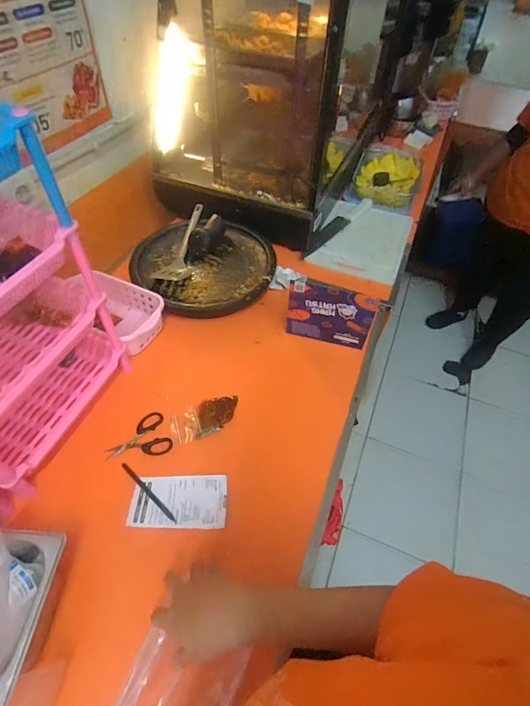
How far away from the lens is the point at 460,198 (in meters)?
1.871

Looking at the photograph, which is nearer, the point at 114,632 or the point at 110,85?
the point at 114,632

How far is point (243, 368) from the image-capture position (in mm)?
831

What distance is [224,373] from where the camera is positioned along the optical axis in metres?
0.831

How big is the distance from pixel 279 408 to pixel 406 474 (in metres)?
1.343

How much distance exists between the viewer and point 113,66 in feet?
3.104

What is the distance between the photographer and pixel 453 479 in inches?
64.90

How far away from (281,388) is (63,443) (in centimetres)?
42.5

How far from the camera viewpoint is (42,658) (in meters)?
0.483

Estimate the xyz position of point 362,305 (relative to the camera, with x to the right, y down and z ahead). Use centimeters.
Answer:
(19.1, -9.4, 73.4)

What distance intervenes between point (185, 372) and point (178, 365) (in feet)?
0.079

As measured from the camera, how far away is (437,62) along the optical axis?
175.0cm

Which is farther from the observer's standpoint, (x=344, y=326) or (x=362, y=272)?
(x=362, y=272)

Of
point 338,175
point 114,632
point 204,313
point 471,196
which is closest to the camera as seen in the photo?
point 114,632

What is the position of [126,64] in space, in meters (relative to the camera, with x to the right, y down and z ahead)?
(-0.346, -0.722, 0.935)

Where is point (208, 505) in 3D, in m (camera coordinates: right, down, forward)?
(-0.091, 0.245, 0.602)

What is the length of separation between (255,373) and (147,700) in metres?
0.539

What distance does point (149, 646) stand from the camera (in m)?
0.457

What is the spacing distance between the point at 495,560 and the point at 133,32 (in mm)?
2168

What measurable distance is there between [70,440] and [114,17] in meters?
0.972

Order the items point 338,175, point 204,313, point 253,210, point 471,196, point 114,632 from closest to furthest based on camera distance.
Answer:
point 114,632 → point 204,313 → point 253,210 → point 338,175 → point 471,196

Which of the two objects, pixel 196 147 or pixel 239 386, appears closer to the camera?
pixel 239 386

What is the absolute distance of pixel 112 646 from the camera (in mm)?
522
